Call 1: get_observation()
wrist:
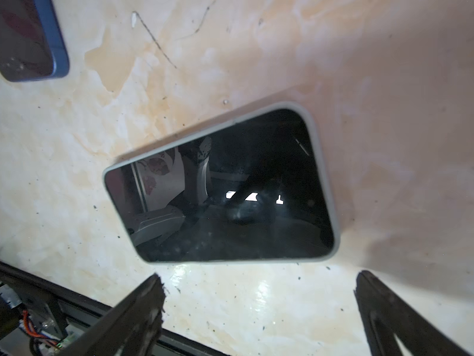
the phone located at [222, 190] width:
7.5 centimeters.
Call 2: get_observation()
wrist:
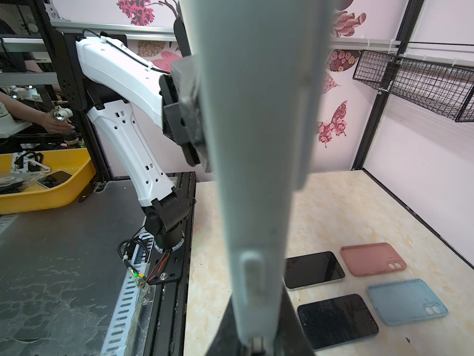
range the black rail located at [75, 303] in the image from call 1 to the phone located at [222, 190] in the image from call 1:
29.3 centimeters.
